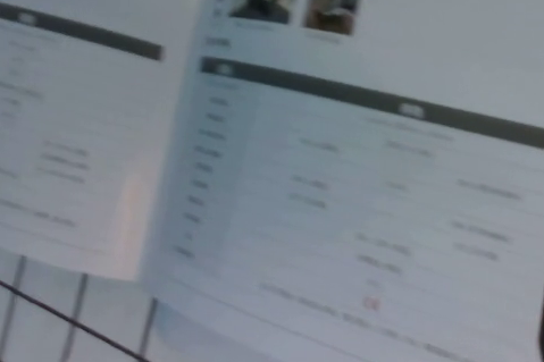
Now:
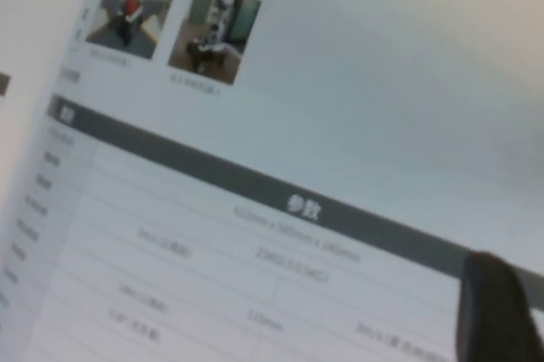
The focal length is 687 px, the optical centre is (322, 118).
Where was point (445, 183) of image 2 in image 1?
[501, 79]
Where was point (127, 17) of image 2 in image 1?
out of view
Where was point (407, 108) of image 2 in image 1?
[470, 36]
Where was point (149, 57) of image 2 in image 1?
[286, 22]
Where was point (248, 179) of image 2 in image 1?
[370, 95]
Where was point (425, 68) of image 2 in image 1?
[479, 10]
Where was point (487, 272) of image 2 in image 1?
on the gripper
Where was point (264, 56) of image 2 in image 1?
[369, 15]
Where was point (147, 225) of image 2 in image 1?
[303, 134]
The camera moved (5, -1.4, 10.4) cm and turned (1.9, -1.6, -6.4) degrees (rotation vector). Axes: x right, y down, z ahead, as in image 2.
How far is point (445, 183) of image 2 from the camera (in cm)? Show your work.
Same point in image 1: (501, 79)
Lens distortion: small
Corrected for the turn = (501, 79) rotated by (-1.9, 1.6, 6.4) degrees = (523, 123)
Disparity in x = 523 − 445 = 78 px
Pixels from centre = 523 − 322 = 201 px
Depth = (focal length × move right − pixels from centre × move ahead) ÷ disparity = (687 × 5 − 201 × 10.4) ÷ 78 = (3435 − 2090.4) ÷ 78 = 1344.6 ÷ 78 = 17.2 cm
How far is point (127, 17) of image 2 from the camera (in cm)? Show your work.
Same point in image 1: out of view, so can't triangulate
Estimated depth ≈ 22.1 cm
